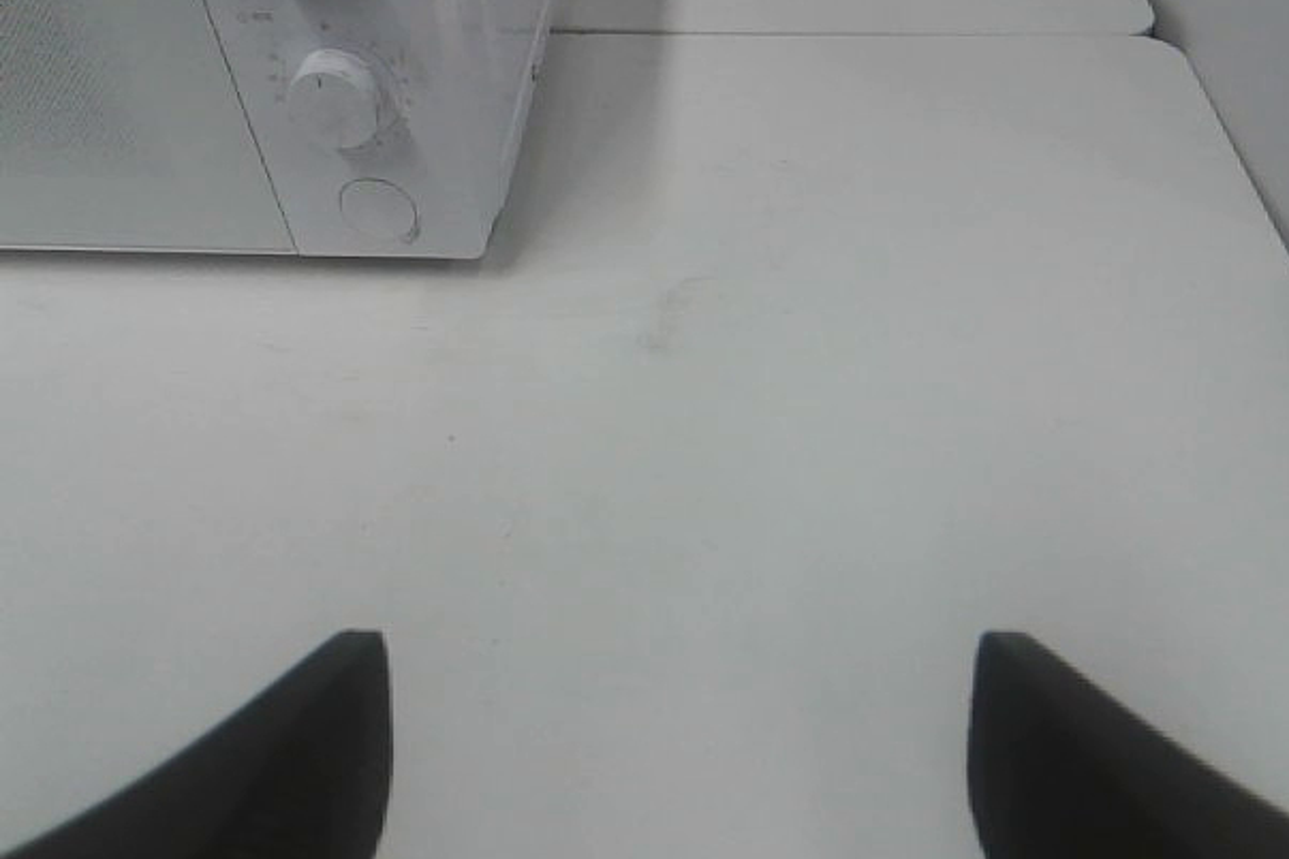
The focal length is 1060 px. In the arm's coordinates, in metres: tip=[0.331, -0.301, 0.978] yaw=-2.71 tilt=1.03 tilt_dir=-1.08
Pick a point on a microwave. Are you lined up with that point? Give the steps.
Microwave: pixel (366, 116)
Spot straight below the gripper: below the picture
Error right in the picture: about -0.141 m
Error up in the picture: about 0.326 m
Picture right, in the arm's axes = (cos(yaw), sin(yaw)) = (cos(-2.71), sin(-2.71)) = (-0.908, -0.418)
Picture up, in the arm's axes = (-sin(yaw), cos(yaw)) = (0.418, -0.908)
Move = error right * picture right + error up * picture up = -0.141 * (-0.908, -0.418) + 0.326 * (0.418, -0.908) = (0.264, -0.237) m
New position = tip + move = (0.331, -0.301) + (0.264, -0.237) = (0.595, -0.538) m
Distance to move = sqrt(0.264^2 + (-0.237)^2) = 0.355 m
Lined up (within 0.02 m)? 0.355 >= 0.02, so no
